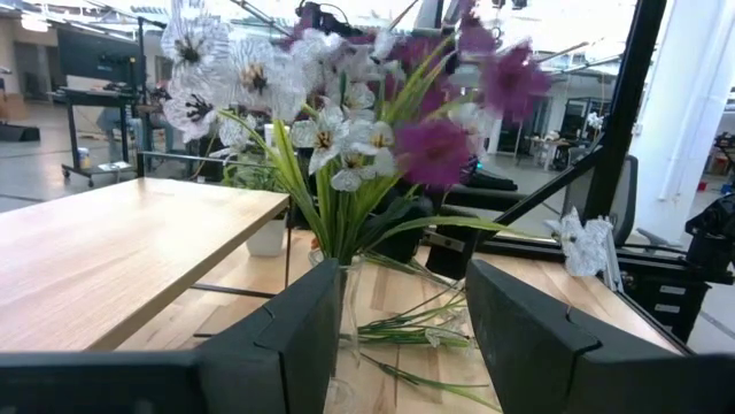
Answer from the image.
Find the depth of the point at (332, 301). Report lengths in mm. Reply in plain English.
Roughly 90mm from the viewpoint.
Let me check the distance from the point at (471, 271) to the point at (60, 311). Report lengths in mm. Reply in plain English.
Just about 215mm.
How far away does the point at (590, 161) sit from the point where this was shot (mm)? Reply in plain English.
It's about 694mm away.
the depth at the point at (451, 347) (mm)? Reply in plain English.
The depth is 445mm.
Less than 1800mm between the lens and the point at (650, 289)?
Yes.
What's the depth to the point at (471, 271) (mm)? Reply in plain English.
Close to 101mm.
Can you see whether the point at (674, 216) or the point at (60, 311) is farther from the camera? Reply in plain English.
The point at (674, 216), by depth.
